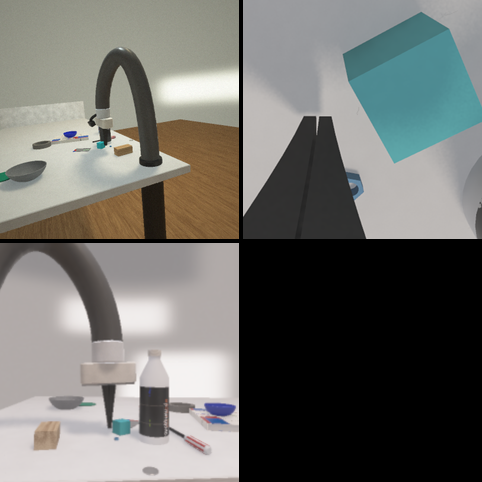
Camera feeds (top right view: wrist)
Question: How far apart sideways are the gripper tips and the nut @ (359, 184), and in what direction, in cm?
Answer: Right: 1.5 cm

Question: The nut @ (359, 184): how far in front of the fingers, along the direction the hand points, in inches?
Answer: 0.5 in

